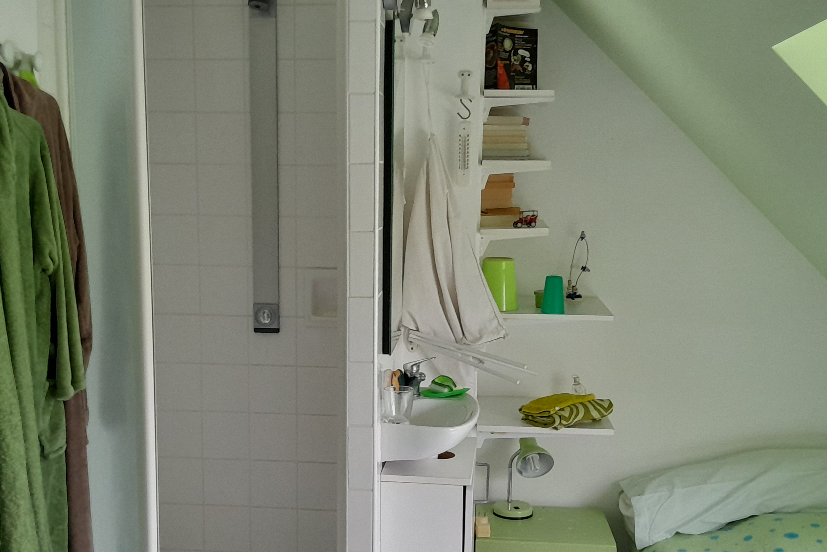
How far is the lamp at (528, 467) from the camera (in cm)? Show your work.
Edge pixels: (535, 438), (501, 517)
Physical span ≈ 28.9 cm
Span in the image = √((535 - 501)² + (517 - 438)²) = 86 px
Focal length ≈ 1010 px
Depth = focal length × physical span / span in the image = 1010 × 28.9 / 86 = 339.4 cm
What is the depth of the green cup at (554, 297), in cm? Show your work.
Edge pixels: (553, 275), (552, 314)
Physical span ≈ 11.6 cm
Span in the image = √((553 - 552)² + (314 - 275)²) = 39 px
Depth = focal length × physical span / span in the image = 1010 × 11.6 / 39 = 300.4 cm
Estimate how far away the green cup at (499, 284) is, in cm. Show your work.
Edge pixels: (497, 256), (502, 312)
Physical span ≈ 16.8 cm
Span in the image = √((502 - 497)² + (312 - 256)²) = 56 px
Depth = focal length × physical span / span in the image = 1010 × 16.8 / 56 = 303.0 cm
